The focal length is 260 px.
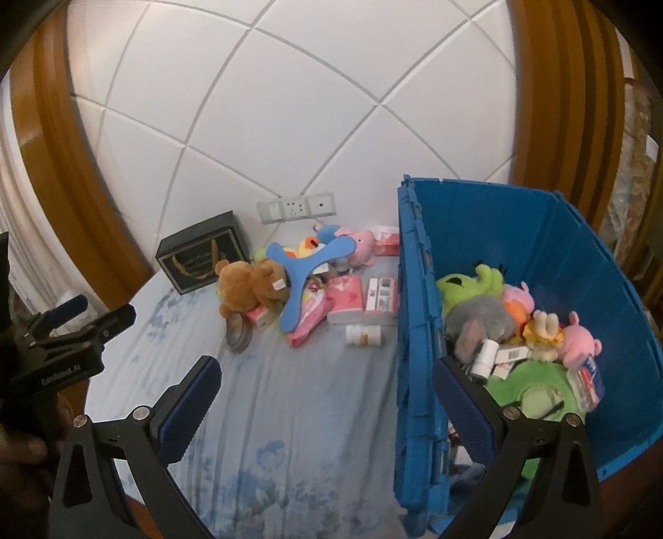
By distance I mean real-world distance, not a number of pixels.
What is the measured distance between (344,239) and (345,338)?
9.15 inches

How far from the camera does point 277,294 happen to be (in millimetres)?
561

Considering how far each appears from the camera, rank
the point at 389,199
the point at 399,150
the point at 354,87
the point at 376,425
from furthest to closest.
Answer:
1. the point at 389,199
2. the point at 399,150
3. the point at 354,87
4. the point at 376,425

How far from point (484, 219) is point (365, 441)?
51.4 cm

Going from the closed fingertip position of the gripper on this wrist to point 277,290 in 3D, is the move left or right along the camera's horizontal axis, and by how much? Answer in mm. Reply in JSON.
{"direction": "left", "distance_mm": 116}

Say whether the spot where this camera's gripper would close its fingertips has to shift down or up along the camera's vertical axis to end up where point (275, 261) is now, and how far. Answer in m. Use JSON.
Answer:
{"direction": "up", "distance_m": 0.079}

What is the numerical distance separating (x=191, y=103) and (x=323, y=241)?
0.594 metres

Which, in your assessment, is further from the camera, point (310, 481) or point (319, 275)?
point (319, 275)

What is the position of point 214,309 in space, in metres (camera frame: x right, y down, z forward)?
(-0.331, 0.086, 0.675)

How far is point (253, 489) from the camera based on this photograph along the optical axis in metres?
0.350

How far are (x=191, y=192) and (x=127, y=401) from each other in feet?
2.302

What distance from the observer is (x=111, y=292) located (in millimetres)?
829

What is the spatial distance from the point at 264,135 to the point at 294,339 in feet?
1.826

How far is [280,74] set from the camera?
505 millimetres

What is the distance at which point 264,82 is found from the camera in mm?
520

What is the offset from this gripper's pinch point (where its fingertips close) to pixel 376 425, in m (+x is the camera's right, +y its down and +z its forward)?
(0.090, 0.252, 0.313)

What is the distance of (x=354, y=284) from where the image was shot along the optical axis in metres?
0.617

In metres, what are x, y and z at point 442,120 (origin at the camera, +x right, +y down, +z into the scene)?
(0.302, -0.426, 0.547)

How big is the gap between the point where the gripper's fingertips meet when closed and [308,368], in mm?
447

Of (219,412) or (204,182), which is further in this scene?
(204,182)

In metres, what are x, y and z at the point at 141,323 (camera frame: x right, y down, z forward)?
(-0.590, 0.140, 0.637)

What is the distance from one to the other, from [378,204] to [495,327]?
1.664 ft

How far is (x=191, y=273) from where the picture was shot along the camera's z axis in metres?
0.741

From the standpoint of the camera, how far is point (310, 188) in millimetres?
743

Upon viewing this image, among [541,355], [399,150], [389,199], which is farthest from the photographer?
[389,199]

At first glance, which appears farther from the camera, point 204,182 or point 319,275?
point 204,182

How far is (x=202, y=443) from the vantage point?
0.411m
